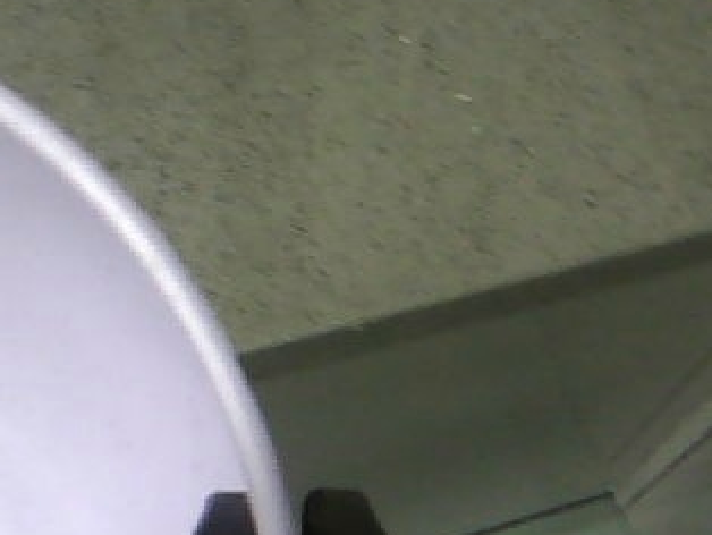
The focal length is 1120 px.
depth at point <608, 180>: 462 mm
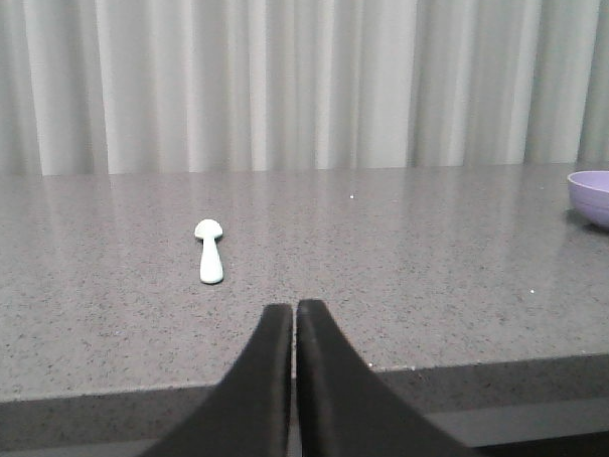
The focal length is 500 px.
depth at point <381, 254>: 541 mm
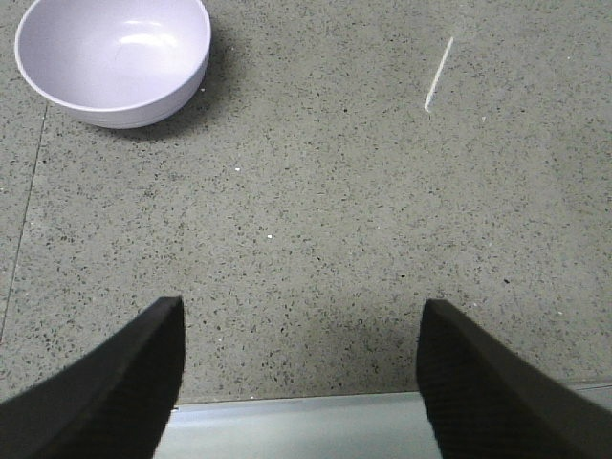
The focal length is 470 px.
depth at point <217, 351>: 308 mm
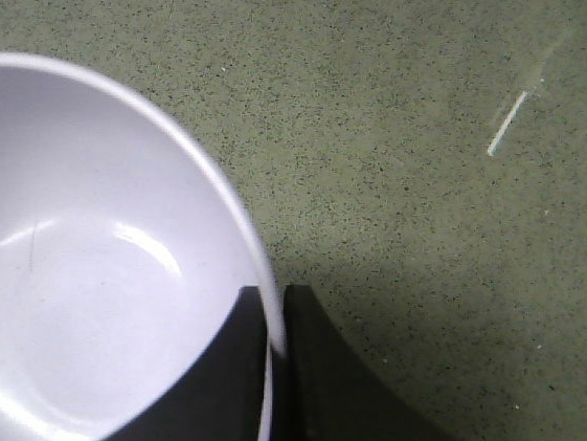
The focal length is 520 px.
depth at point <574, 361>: 391 mm
